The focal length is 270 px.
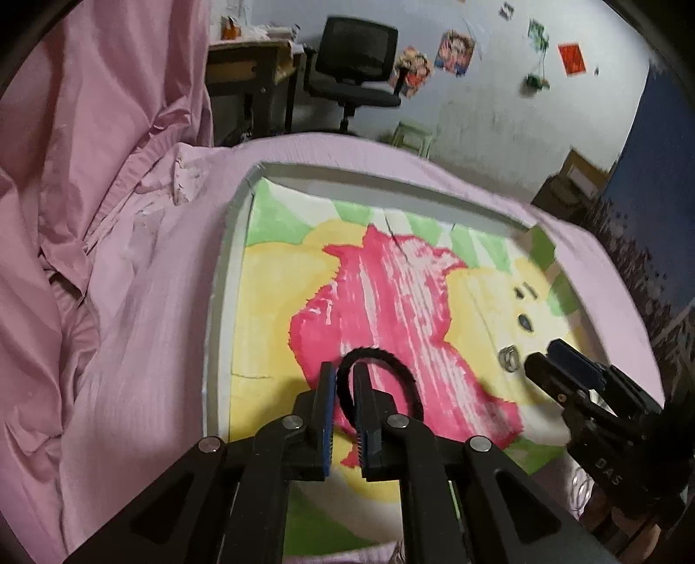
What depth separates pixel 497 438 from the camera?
133 mm

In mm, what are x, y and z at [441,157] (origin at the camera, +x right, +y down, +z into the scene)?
(807, -1196, 1873)

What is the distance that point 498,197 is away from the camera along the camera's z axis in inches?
18.83

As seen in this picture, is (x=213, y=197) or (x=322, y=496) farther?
(x=213, y=197)

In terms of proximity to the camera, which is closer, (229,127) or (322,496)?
(322,496)

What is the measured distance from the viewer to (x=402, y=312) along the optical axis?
0.180 m

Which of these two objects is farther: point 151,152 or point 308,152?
point 151,152

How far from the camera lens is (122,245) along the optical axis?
12.46 inches

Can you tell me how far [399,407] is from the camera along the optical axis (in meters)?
0.137

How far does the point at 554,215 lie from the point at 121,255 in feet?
5.747

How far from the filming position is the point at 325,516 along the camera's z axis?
0.086 m

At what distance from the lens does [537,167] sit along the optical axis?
1.830 metres

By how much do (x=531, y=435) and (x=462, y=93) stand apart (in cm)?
222.0

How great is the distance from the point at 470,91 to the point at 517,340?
7.085 feet

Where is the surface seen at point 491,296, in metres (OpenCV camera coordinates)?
(0.135, -0.005, 0.218)

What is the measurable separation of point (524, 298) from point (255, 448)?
0.914 ft

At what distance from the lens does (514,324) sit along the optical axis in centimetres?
20.5

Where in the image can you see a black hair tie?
(382,369)
